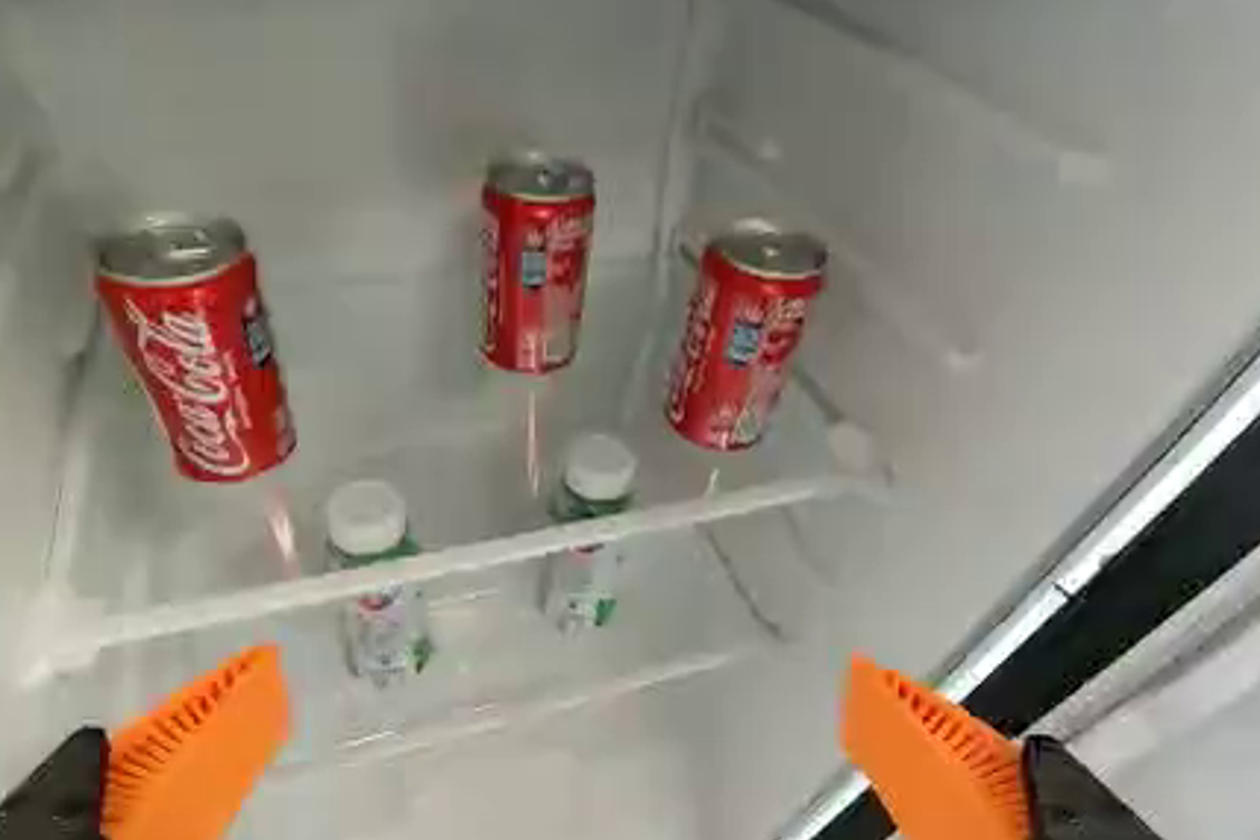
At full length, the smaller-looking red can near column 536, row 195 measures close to 11 centimeters.
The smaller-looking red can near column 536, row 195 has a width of 5 centimeters.
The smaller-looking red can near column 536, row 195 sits 33 centimeters from the camera.
